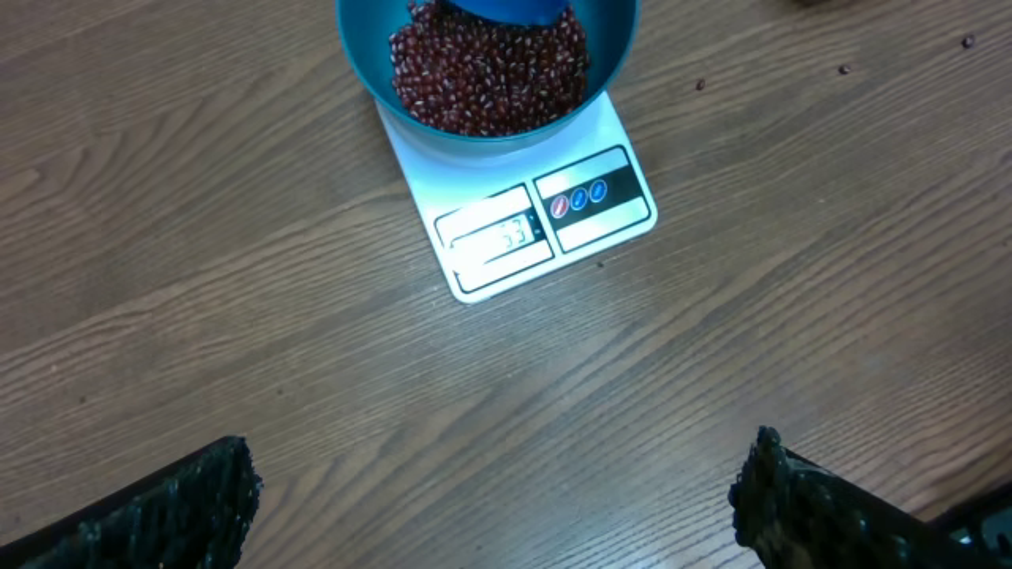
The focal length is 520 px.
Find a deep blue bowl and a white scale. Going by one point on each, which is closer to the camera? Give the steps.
Deep blue bowl: at (359, 24), depth: about 29.6 cm
White scale: at (528, 207), depth: about 35.3 cm
Comparison: 29.6 < 35.3
Closer to the camera: deep blue bowl
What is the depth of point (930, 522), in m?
0.344
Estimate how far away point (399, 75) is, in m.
0.329
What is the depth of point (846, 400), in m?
0.356
